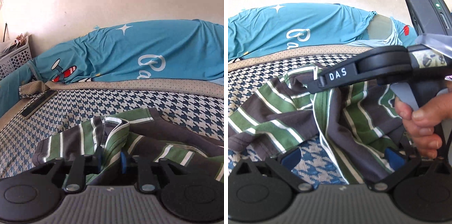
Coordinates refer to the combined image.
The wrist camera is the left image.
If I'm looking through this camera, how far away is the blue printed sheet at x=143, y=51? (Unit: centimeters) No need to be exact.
That's 30 centimeters.
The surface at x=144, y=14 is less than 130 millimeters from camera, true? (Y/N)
N
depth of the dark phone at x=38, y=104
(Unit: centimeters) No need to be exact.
Its depth is about 41 centimeters.
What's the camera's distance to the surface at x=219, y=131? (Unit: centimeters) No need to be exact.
Estimated at 16 centimeters.
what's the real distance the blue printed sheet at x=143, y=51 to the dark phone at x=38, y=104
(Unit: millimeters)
That's roughly 386 millimeters.
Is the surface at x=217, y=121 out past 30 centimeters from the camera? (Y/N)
N
